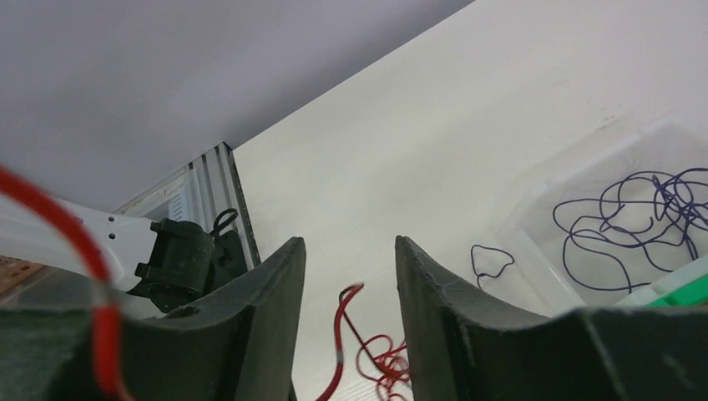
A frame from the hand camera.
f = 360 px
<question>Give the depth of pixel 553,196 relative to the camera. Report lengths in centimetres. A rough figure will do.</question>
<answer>33 cm.</answer>
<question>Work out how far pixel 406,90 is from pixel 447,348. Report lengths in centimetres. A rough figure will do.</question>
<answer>53 cm.</answer>
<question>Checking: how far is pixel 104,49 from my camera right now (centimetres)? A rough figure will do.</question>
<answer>50 cm.</answer>
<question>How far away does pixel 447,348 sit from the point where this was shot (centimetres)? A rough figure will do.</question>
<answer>7 cm.</answer>
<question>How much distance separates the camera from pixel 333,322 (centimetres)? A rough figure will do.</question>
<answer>41 cm.</answer>
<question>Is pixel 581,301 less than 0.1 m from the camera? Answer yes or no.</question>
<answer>No.</answer>
